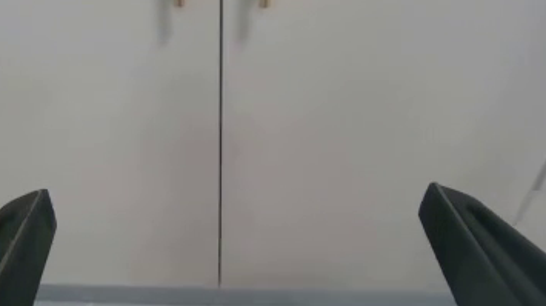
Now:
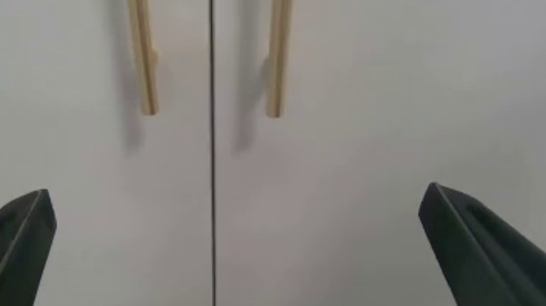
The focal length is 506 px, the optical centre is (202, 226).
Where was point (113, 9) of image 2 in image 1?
out of view
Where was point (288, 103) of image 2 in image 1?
[273, 1]
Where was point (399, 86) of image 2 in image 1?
out of view
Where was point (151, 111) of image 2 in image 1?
[179, 2]
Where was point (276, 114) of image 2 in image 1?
[264, 4]
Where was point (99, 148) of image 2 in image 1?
[143, 37]
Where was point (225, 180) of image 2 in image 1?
[230, 64]
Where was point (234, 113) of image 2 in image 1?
[236, 8]
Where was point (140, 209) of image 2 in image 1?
[169, 89]
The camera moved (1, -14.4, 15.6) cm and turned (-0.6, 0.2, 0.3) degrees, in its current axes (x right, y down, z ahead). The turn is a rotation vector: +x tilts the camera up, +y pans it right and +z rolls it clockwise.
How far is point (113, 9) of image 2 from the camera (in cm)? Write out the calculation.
Match in image 1: out of view, so can't triangulate
Depth by eye ≈ 28.4 cm
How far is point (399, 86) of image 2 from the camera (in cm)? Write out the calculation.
Match in image 1: out of view, so can't triangulate
Depth by eye ≈ 31.6 cm
